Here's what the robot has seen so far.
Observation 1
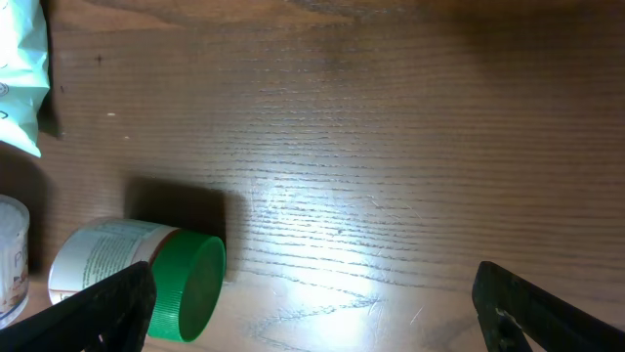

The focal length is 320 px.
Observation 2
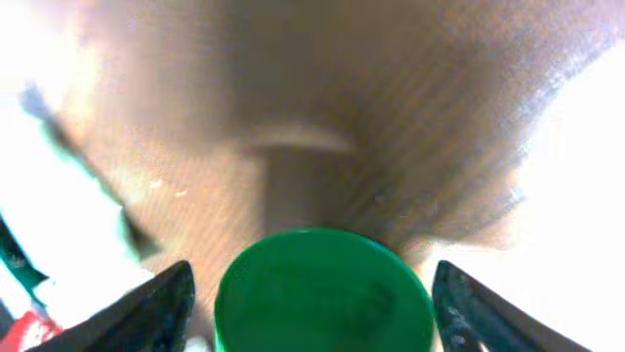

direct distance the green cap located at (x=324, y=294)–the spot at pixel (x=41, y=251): 186mm.
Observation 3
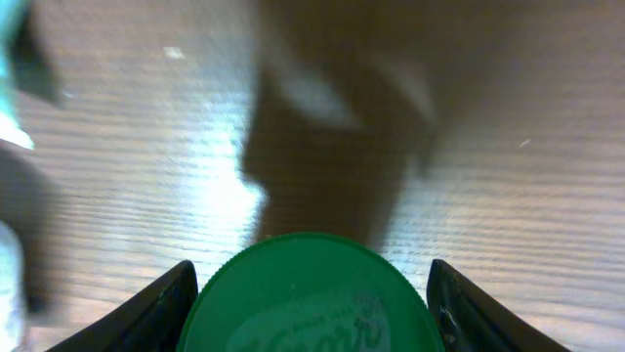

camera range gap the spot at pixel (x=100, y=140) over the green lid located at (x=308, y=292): 43mm.
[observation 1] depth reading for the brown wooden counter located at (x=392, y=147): 190mm.
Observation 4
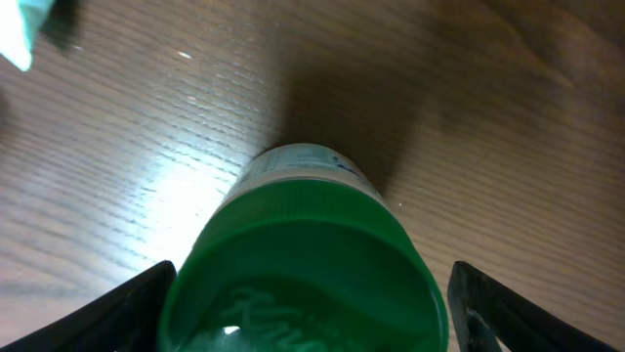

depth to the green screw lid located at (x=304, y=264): 69mm.
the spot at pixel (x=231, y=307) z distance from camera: 69mm.
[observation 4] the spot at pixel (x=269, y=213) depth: 70mm.
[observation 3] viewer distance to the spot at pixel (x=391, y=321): 73mm.
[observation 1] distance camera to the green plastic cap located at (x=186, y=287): 178mm.
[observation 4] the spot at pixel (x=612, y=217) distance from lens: 158mm.
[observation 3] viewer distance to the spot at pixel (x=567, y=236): 119mm.
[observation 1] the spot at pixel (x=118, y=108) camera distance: 212mm.
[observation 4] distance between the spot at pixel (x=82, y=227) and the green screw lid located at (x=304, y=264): 137mm.
